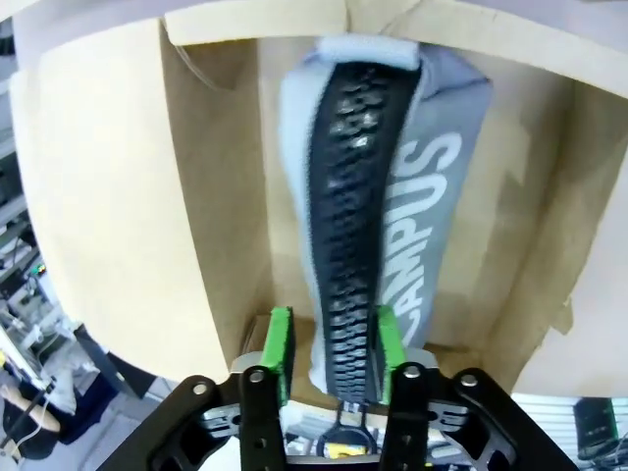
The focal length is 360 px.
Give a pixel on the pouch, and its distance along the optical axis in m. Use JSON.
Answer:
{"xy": [432, 177], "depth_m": 0.133}

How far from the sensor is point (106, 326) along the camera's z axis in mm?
257

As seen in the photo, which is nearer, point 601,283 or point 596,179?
point 596,179

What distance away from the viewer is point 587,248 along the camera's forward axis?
0.116 metres

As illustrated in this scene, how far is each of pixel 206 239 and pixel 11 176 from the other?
6.549 feet

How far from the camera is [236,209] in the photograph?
0.210 metres

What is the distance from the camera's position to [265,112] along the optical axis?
0.211 meters

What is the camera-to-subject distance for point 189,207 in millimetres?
164

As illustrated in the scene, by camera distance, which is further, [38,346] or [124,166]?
[38,346]

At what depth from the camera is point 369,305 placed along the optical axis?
0.440 feet

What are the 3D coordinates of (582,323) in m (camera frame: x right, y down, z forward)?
(0.216, 0.062, 0.224)

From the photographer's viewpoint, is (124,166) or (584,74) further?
(124,166)

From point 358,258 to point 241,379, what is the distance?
56 millimetres

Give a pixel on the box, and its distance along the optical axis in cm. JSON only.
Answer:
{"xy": [216, 196], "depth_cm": 18.5}

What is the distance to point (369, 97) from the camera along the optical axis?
0.096 meters

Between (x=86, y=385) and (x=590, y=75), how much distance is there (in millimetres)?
2884

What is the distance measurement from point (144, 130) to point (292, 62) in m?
0.096

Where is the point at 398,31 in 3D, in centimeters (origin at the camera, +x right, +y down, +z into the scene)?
(2.7, -6.9, 9.8)

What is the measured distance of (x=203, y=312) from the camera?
0.202 metres
